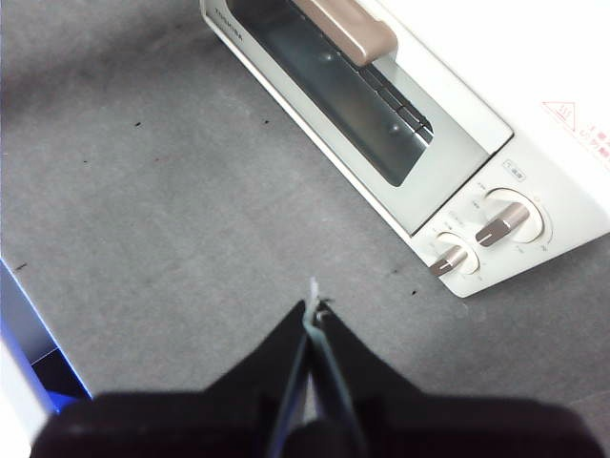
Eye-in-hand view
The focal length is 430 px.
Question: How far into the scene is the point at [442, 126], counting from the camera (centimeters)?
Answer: 25.3 cm

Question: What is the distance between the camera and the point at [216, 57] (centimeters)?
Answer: 44.1 cm

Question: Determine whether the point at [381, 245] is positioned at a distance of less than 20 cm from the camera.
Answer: no

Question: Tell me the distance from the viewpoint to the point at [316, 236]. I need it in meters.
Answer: 0.389 m

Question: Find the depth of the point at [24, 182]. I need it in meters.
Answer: 0.370 m

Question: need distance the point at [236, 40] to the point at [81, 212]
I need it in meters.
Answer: 0.209 m

